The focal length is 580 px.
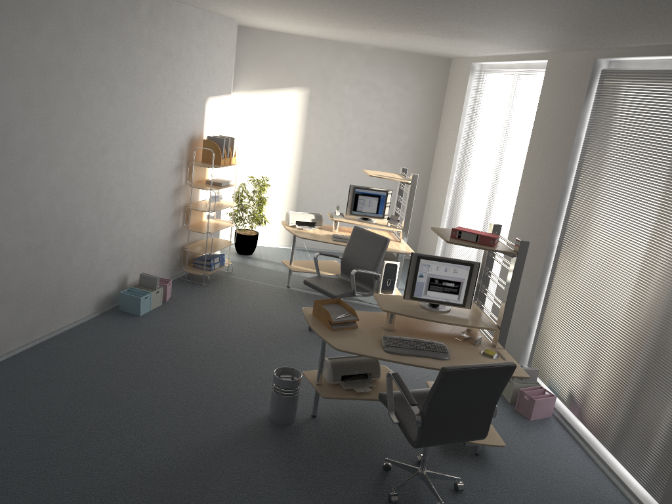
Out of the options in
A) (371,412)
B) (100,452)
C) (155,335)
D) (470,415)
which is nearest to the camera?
(470,415)

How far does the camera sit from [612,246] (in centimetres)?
453

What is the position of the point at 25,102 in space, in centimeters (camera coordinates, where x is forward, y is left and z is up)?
(431, 230, 111)

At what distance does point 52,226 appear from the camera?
15.8 feet

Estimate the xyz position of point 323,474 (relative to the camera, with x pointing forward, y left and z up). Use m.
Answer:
(3.79, 0.08, -1.45)

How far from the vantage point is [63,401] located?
164 inches

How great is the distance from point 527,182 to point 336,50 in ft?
11.7

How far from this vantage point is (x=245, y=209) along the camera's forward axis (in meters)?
7.83

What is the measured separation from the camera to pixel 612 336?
14.6 feet

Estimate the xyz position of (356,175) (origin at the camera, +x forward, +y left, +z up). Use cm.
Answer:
(854, -29, 112)

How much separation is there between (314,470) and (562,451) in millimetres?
1969

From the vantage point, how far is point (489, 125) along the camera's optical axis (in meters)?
7.23

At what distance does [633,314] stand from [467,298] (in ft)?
3.88

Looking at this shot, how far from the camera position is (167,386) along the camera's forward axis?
179 inches

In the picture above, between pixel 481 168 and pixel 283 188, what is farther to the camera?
pixel 283 188

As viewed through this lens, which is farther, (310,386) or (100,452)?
(310,386)

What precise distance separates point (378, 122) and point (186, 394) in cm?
518

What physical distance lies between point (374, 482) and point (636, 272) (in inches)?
94.8

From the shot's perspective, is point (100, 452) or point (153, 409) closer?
point (100, 452)

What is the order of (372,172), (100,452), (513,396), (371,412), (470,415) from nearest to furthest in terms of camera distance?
(470,415), (100,452), (371,412), (513,396), (372,172)

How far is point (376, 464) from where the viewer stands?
397 cm

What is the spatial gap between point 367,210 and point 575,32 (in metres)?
3.44

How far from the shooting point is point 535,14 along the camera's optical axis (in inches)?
137
